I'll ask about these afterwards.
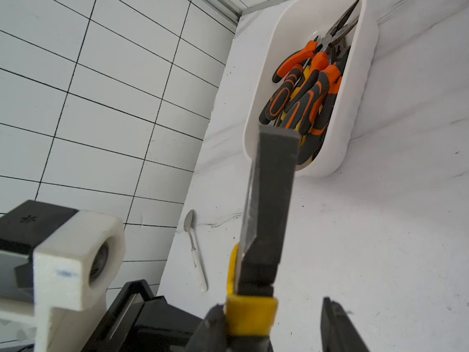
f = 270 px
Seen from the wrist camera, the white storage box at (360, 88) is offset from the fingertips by 10.9cm right.
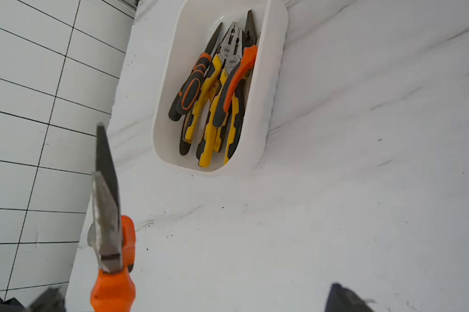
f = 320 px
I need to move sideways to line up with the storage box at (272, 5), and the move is 8.2cm right.
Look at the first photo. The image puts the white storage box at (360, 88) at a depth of 35.4cm.
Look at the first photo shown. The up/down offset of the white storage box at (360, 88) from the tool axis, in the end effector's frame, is 1.1cm up.
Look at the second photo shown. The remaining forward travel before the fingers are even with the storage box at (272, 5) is 31.5cm.
